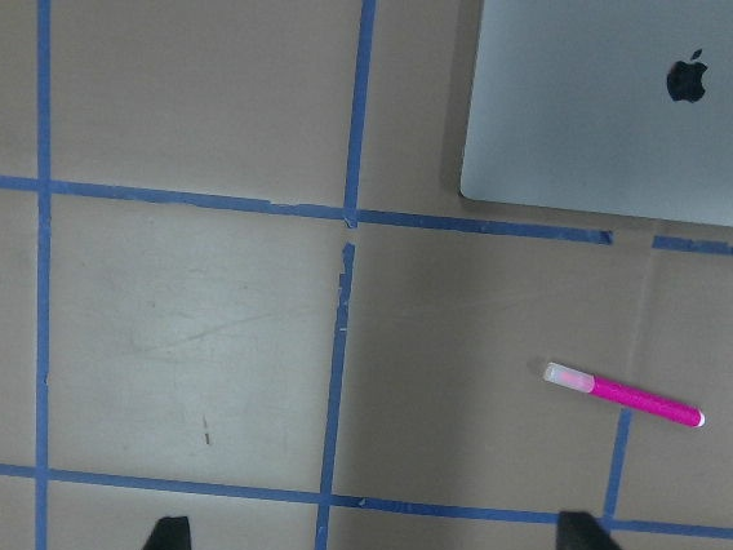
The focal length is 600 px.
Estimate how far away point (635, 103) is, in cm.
43.7
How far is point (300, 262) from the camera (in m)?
0.47
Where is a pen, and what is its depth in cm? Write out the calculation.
Position in the image: (622, 395)
Edges: (546, 370), (705, 420)
Size in the image = √((705 - 546)² + (420 - 370)²) = 167 px
Physical size ≈ 14.0 cm
Depth = focal length × physical size / size in the image = 600 × 14.0 / 167 = 50.3 cm
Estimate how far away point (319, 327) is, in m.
0.49
